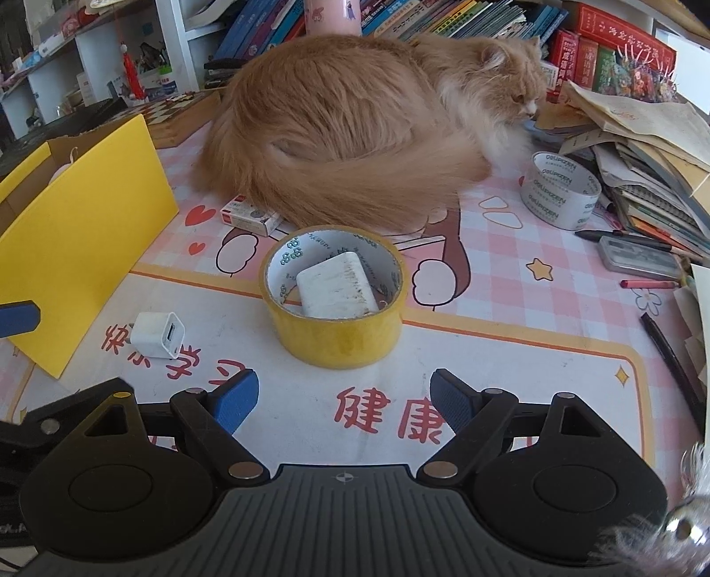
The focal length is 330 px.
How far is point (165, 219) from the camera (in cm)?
29.3
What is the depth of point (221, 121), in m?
0.284
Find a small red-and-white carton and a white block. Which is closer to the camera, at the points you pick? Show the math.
Small red-and-white carton: at (251, 215), depth ≈ 27.0 cm
White block: at (337, 292), depth ≈ 19.5 cm
Compare the depths: 19.5 < 27.0
Answer: white block
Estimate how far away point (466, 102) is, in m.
0.292
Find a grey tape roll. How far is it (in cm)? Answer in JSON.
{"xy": [562, 191], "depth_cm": 24.1}
